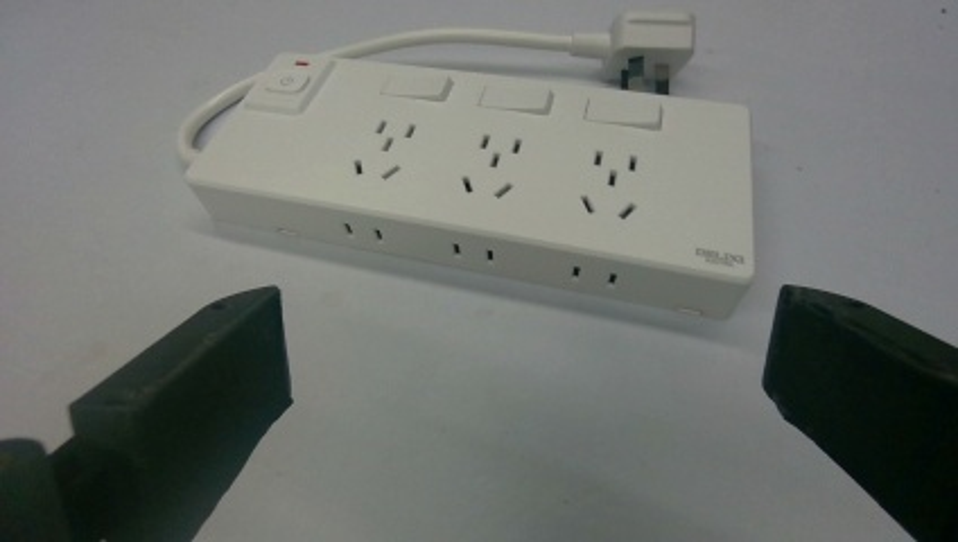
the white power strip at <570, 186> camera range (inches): 7.1
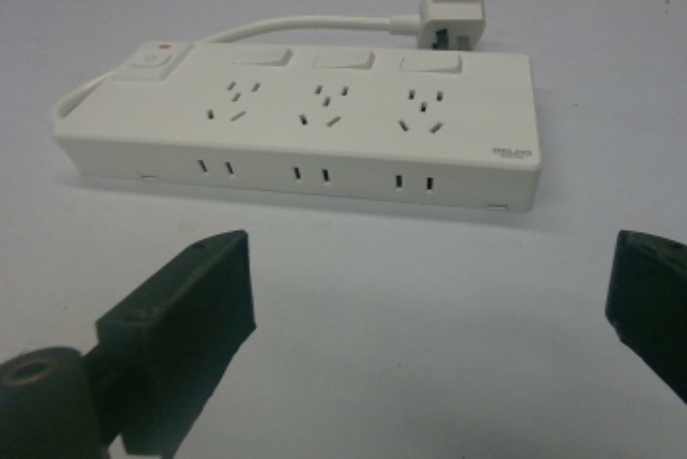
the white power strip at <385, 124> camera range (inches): 7.2
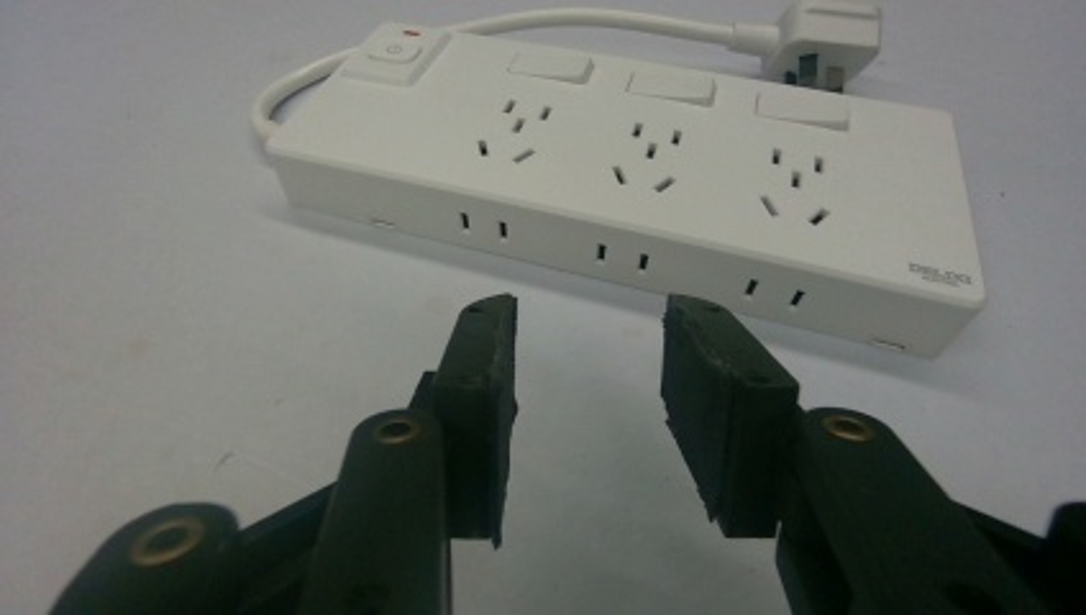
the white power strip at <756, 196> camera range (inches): 6.4
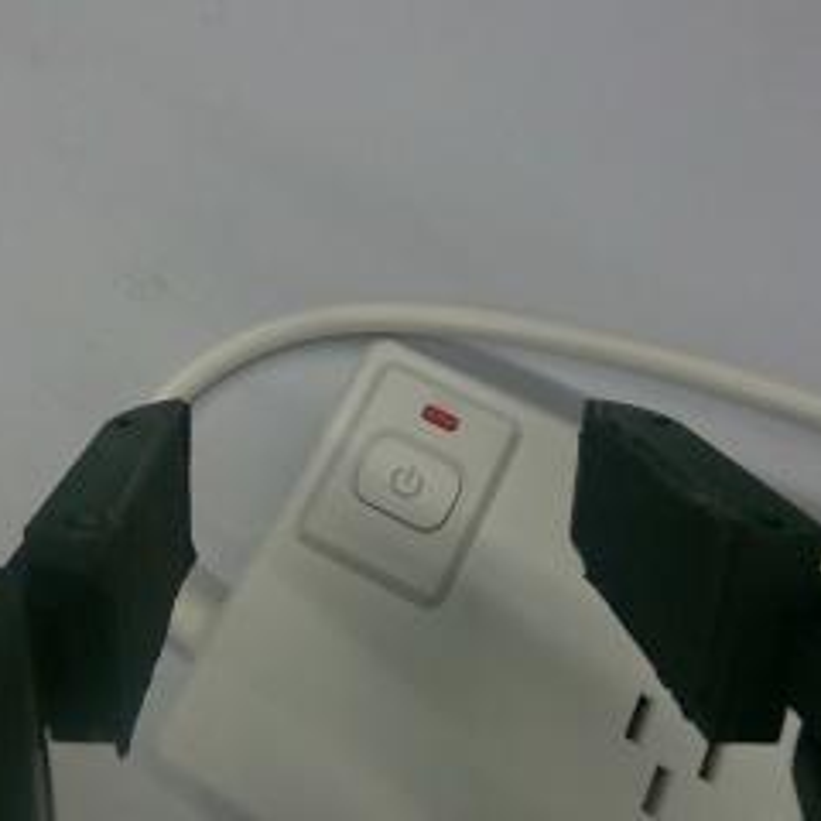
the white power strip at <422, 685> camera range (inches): 4.9
